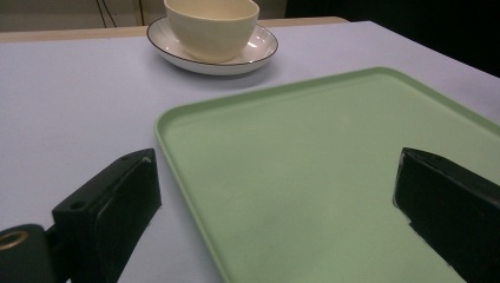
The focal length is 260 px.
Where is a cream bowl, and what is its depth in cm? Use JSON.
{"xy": [212, 24], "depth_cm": 28.7}
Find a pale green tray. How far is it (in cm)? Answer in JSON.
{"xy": [282, 152], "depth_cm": 24.1}
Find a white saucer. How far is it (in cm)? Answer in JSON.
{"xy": [261, 48], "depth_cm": 38.6}
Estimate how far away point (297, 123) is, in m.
0.28
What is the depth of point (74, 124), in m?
0.23
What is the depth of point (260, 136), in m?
0.25
